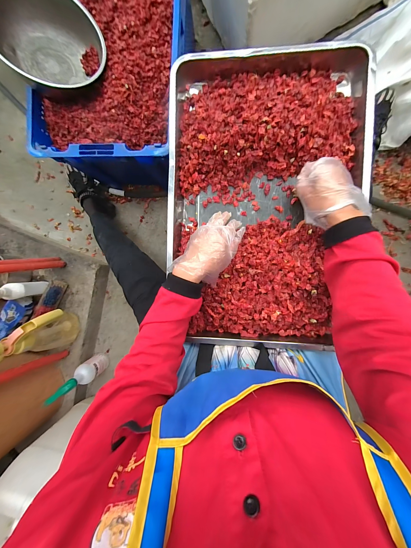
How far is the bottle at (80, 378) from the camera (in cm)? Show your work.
Opposite edges: (44, 403), (109, 359)
Physical span ≈ 29.0 cm
Apparent span = √((109 - 44)² + (403 - 359)²) = 78 px
Focal length ≈ 210 px
Distance from the camera = focal length · physical span / apparent span = 210 · 29.0 / 78 = 78.1 cm
